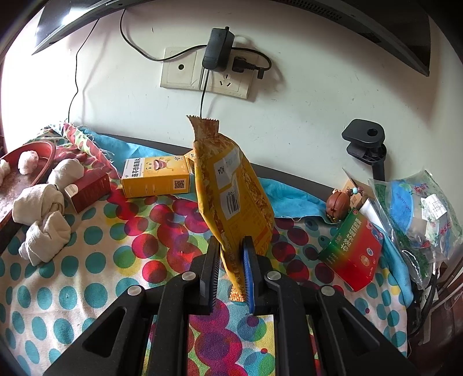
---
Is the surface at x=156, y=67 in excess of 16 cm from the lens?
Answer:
Yes.
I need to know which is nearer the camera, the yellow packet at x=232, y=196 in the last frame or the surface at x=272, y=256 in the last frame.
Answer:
The yellow packet at x=232, y=196 in the last frame.
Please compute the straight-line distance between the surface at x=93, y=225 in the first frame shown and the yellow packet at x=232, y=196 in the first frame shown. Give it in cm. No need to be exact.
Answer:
16 cm.
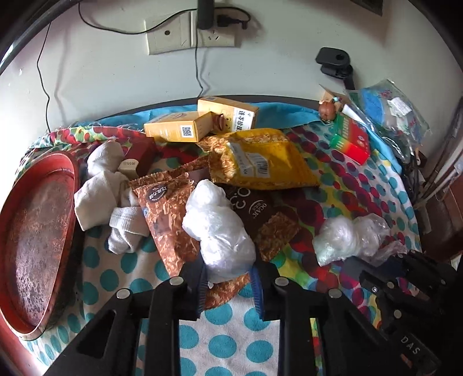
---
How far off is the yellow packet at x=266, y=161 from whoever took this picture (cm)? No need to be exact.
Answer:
17 cm.
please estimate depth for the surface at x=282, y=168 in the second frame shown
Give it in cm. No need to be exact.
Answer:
18 cm.
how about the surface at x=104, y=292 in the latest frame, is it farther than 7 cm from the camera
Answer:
Yes.
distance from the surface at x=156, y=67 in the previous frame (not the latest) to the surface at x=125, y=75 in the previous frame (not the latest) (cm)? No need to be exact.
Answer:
8 cm.
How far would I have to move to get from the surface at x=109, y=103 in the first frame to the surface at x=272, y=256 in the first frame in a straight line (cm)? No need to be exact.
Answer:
45 cm.
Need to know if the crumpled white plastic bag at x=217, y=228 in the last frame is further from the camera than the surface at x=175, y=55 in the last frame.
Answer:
No.
